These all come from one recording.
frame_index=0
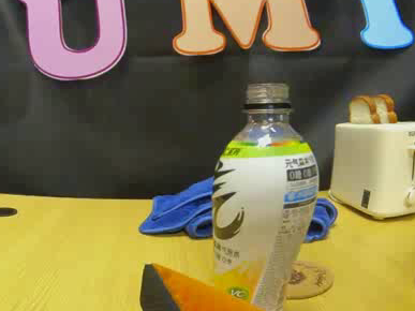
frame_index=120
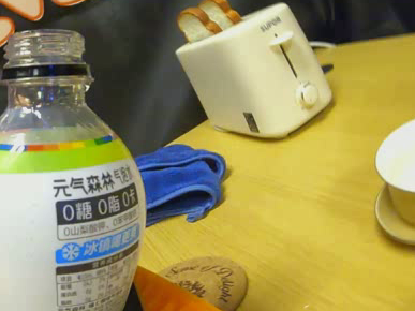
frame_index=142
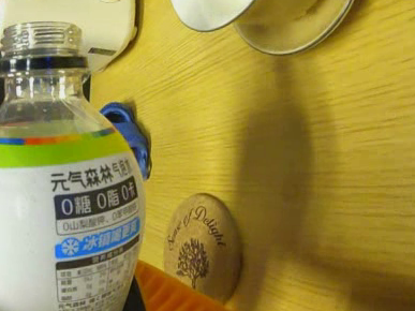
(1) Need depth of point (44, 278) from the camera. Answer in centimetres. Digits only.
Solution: 8.0
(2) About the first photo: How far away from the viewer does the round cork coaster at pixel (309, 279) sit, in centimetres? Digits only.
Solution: 34.3
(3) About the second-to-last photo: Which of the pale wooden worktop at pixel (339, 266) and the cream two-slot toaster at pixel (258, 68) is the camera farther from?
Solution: cream two-slot toaster
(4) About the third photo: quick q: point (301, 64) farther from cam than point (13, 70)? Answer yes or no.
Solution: yes
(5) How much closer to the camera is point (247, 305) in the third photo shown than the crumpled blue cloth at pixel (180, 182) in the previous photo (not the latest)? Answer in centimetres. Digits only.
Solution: 17.5
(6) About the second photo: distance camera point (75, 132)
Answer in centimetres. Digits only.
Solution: 8.7
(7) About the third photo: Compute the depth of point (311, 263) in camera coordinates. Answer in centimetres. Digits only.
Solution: 16.1
